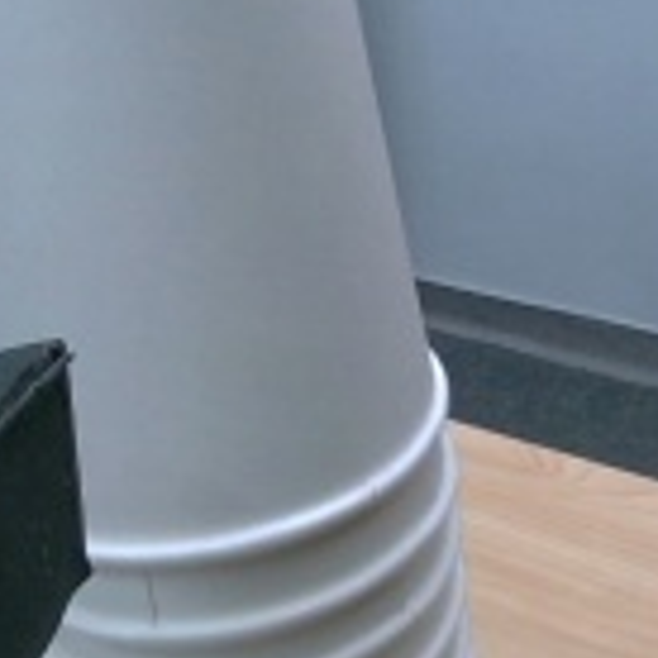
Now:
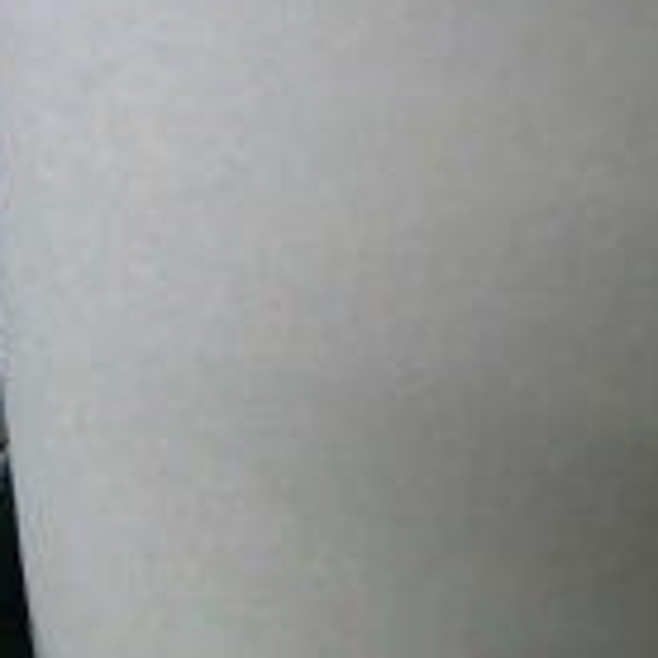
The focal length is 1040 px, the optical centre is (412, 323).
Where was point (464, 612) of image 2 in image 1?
out of view
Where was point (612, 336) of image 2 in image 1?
out of view
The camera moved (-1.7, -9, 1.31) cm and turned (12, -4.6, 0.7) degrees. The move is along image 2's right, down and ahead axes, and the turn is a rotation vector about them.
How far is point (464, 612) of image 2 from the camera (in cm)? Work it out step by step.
Match in image 1: out of view, so can't triangulate
Depth by eye ≈ 5.4 cm
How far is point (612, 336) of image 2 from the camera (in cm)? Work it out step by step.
Match in image 1: out of view, so can't triangulate
Depth by eye ≈ 5.0 cm
